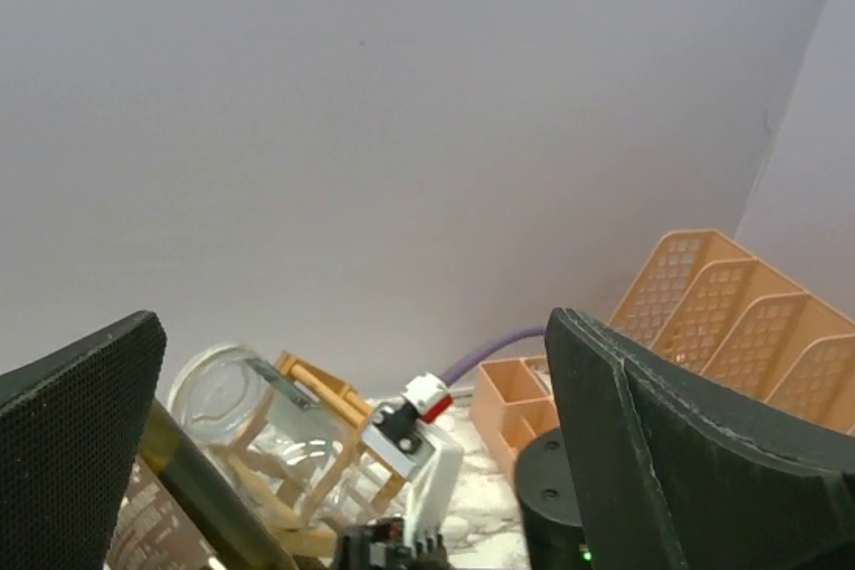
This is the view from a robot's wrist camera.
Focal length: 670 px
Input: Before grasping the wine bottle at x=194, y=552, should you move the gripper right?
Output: No.
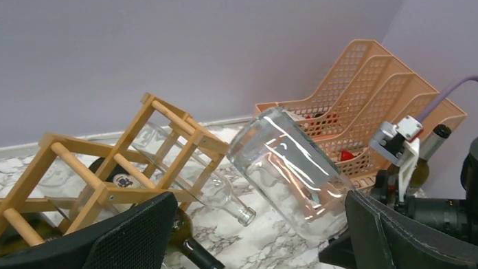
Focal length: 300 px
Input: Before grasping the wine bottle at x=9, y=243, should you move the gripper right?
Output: No.
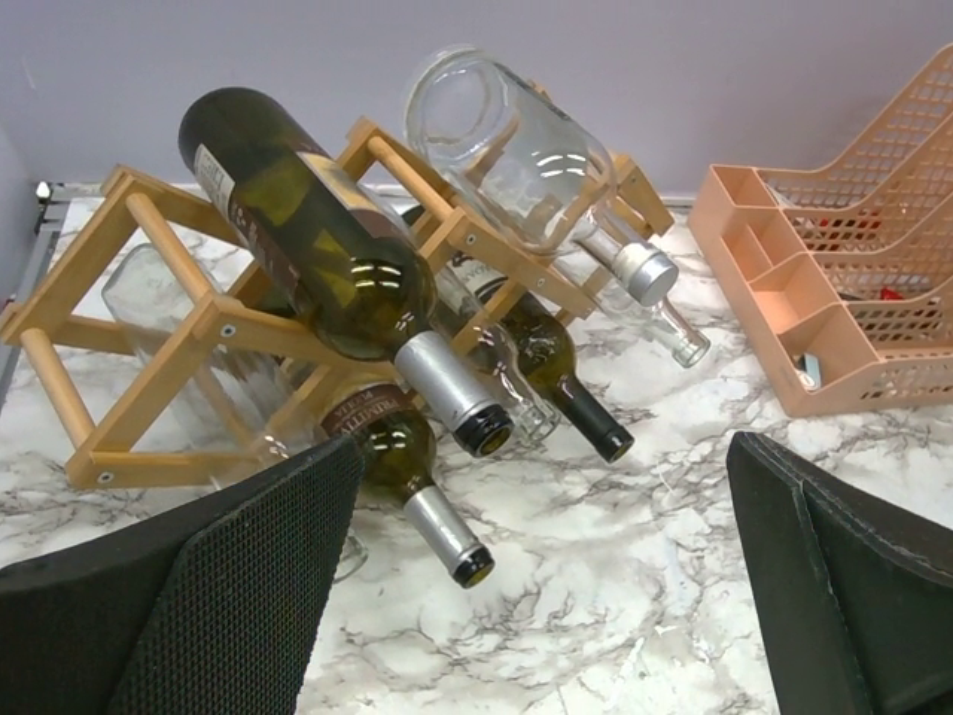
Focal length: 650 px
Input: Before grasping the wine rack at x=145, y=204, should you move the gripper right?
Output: No.
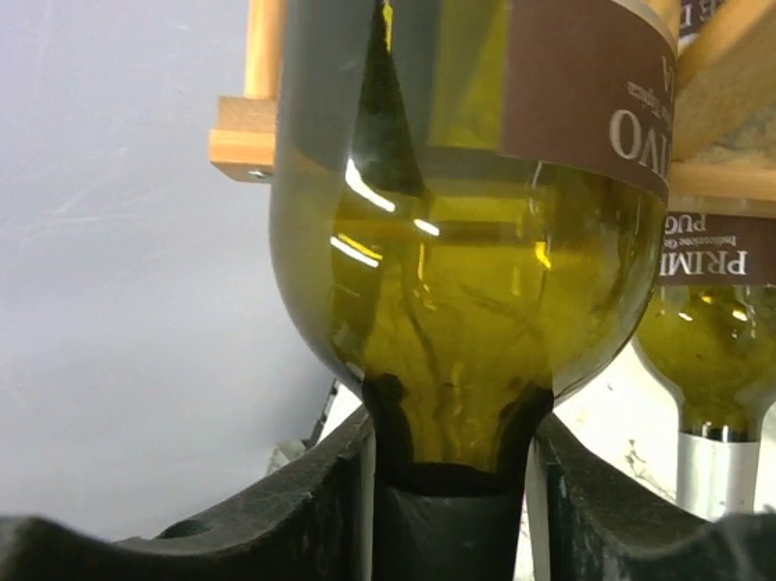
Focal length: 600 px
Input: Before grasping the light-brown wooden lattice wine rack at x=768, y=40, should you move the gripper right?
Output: Yes.
